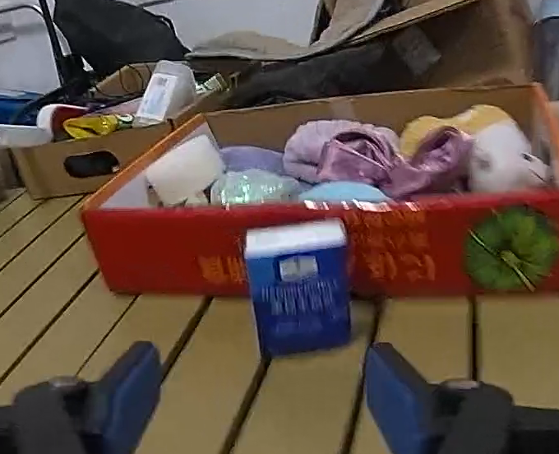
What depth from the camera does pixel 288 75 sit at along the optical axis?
64.8 centimetres

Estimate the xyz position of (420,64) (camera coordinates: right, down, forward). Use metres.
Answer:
(0.171, -0.195, 0.710)

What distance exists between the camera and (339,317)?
32.8 cm

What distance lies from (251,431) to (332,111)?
0.336 metres

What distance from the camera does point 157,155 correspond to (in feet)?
1.664

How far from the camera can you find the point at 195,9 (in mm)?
1135

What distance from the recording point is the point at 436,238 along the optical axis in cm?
33.5

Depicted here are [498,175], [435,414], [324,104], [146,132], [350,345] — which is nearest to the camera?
[435,414]

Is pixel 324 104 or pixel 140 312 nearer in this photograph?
pixel 140 312

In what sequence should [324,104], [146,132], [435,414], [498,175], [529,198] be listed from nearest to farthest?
[435,414] < [529,198] < [498,175] < [324,104] < [146,132]

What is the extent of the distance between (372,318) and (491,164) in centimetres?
14.5

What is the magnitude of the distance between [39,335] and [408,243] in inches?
10.27

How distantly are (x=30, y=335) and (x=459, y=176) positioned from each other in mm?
325

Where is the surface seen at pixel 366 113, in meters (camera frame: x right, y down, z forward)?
(0.078, -0.102, 0.539)

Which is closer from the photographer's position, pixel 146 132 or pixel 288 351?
pixel 288 351

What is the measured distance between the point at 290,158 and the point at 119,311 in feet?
0.644

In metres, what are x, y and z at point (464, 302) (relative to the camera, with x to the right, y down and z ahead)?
(0.110, 0.045, 0.349)

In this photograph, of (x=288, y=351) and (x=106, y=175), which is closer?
(x=288, y=351)

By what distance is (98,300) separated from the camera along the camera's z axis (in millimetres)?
435

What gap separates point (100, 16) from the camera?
95.8 cm

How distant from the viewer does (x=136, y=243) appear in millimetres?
401

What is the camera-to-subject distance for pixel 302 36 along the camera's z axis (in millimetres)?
1109

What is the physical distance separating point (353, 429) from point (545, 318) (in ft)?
0.415
